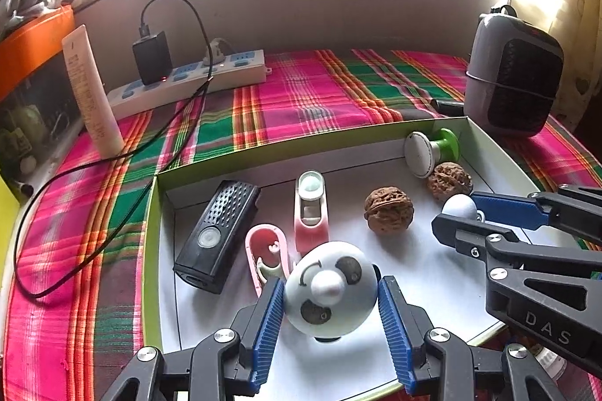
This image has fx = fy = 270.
- To close the gap between the round panda toy and the remote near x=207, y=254 by moving only the round panda toy, which way should the arm slide it in the image, left or right?
- left
- Of the round panda toy or the remote, which one would someone be wrong to call the one on the left in this photo?
- the round panda toy
